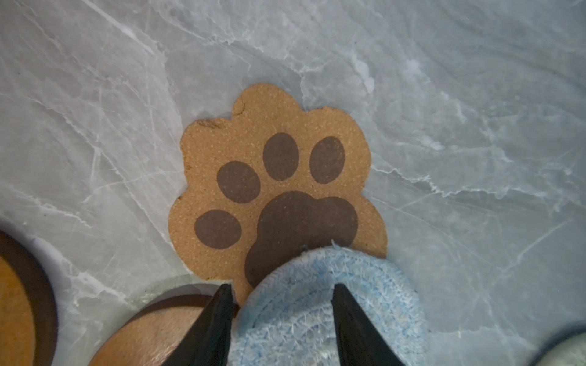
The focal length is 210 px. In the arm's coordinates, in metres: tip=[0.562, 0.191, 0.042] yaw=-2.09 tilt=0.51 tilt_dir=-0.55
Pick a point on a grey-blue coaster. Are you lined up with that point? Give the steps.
Grey-blue coaster: pixel (316, 319)
Where the gripper would land: (283, 285)
Offset right in the picture ≈ 0.017 m
Offset up in the picture ≈ -0.018 m
Picture right, in the arm's axes = (cos(yaw), sin(yaw)) = (cos(-2.09), sin(-2.09)) = (-0.496, -0.868)
Picture up, in the arm's axes = (-sin(yaw), cos(yaw)) = (0.868, -0.496)
Move = offset right × picture right + offset up × picture up = 0.017 × (-0.496, -0.868) + (-0.018) × (0.868, -0.496) = (-0.024, -0.006) m
New position = tip + move = (0.562, 0.191) + (-0.024, -0.006) = (0.538, 0.185) m
Distance to move = √((-0.024)² + (-0.006)²) = 0.025 m
Lined up (within 0.02 m)? 0.025 ≥ 0.02, so no
